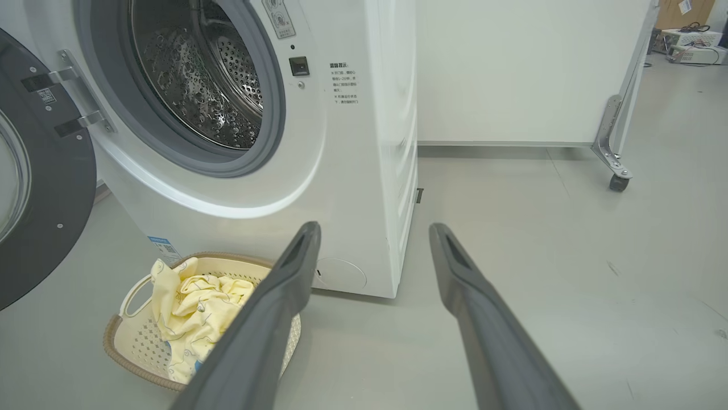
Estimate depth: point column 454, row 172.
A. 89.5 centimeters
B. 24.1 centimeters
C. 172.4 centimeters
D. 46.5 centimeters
A
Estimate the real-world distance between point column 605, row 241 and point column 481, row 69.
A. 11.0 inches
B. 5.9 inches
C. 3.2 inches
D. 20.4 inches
D
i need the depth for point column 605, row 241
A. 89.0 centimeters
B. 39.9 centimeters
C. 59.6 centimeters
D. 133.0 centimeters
C
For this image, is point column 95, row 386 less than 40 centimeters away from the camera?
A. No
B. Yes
A
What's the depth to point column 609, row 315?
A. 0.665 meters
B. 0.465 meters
B
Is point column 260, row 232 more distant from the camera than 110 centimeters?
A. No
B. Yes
A
